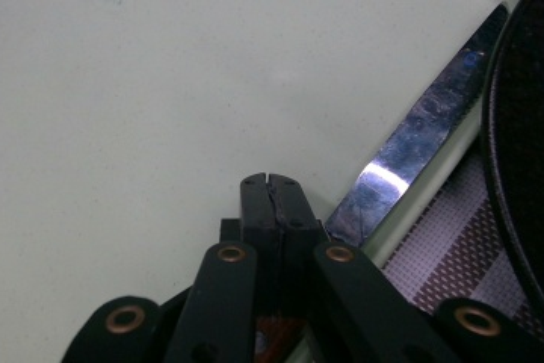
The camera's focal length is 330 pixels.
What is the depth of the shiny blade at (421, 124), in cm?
10.5
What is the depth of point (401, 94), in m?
0.12
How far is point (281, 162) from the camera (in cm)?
12.0
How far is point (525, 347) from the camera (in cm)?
4.9
